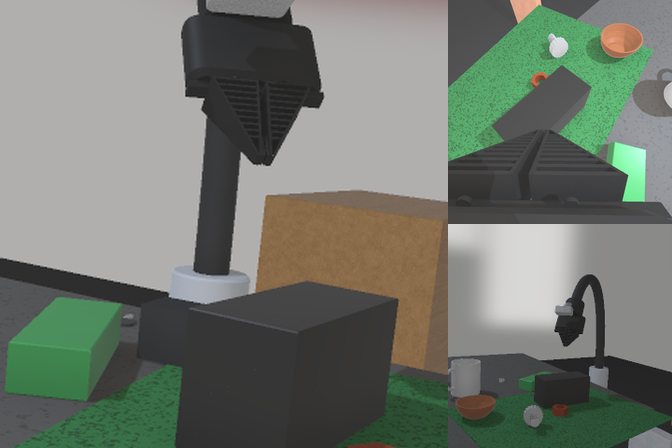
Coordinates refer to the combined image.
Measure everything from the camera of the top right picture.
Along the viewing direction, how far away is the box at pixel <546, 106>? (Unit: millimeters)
Roughly 203 millimeters from the viewpoint.
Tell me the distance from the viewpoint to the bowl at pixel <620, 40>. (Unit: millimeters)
I'd say 349 millimeters.
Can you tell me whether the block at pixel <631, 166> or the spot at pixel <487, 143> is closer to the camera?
Should be the block at pixel <631, 166>.
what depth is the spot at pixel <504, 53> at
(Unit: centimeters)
Maybe 35.8 centimeters.
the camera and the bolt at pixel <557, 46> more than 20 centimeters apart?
Yes
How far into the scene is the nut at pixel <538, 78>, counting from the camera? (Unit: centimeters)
Maybe 31.1 centimeters.
